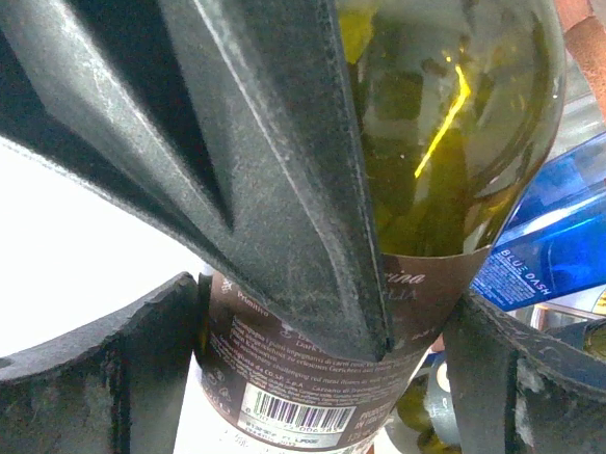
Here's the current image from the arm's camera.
- Check if the spot at <387, 234> is closer to camera than the spot at <439, 364>. Answer yes or no.
= Yes
- What distance separates the spot at <293, 186> from the camera (inches)? Number only.
= 2.5
- I want to know how far the spot at <103, 422> is from the camera. Report lengths in inches. Number only.
= 3.4
- At what distance from the camera does the spot at <343, 258> appear (inches)? Number only.
= 2.8
- What's the straight distance from the spot at <343, 258> over to the spot at <387, 234> (inches)? Number only.
= 0.6
